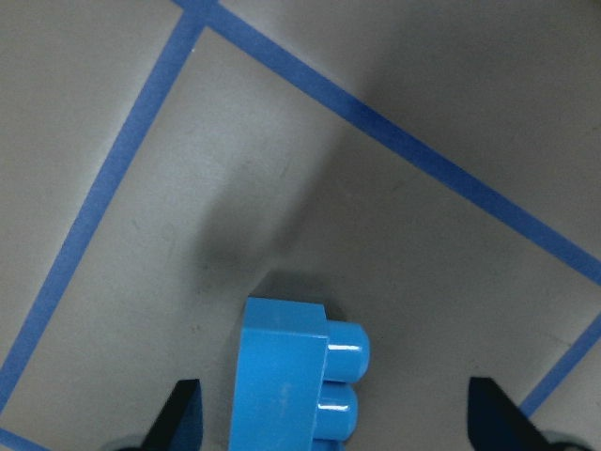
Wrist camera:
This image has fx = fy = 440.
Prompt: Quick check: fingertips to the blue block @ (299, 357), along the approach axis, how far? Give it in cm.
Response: 1.5

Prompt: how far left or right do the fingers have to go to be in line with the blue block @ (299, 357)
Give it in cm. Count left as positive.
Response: 1.4

